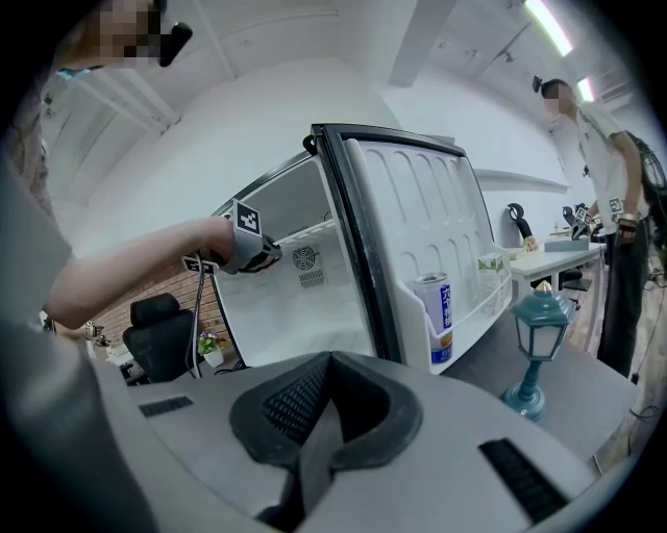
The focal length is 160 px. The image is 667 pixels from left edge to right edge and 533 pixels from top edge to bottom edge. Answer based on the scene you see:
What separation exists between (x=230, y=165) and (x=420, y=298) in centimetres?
123.6

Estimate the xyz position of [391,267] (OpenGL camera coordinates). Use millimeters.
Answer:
(77, 4, -203)

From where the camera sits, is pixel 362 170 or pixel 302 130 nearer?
pixel 362 170

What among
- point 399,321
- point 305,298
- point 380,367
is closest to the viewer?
point 380,367

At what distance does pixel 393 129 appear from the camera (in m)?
0.21

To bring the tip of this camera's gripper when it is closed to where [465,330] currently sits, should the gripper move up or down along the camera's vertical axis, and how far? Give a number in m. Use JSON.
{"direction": "down", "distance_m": 0.044}

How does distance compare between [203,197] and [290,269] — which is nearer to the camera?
[290,269]

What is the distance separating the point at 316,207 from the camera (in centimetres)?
43.4

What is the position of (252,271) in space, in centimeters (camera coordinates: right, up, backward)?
(-15.3, -0.2, -27.8)

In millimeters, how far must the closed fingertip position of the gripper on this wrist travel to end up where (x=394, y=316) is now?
138

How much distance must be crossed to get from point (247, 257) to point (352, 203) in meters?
0.17

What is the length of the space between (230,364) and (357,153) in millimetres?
742

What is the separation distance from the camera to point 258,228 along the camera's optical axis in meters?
0.23

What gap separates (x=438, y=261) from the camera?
0.821 feet

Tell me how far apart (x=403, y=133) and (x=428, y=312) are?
0.31 metres

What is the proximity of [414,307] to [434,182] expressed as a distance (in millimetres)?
250

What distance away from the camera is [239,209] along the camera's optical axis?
0.664ft

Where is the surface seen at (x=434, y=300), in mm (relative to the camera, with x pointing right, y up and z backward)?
(128, -39, -180)

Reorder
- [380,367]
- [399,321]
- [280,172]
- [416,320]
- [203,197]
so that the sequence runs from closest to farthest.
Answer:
1. [380,367]
2. [416,320]
3. [399,321]
4. [280,172]
5. [203,197]

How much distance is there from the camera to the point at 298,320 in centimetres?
54.7

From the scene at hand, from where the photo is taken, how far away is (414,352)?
19.6cm

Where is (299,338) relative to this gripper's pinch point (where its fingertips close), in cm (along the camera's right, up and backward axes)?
(-10.8, -18.0, -39.5)

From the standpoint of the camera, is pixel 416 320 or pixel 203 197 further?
pixel 203 197

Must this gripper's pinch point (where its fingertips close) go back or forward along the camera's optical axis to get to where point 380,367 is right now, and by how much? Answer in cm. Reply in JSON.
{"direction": "back", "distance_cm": 2.9}

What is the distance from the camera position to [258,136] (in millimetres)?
811

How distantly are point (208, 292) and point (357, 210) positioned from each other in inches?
49.50

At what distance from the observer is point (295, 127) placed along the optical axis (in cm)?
81.4
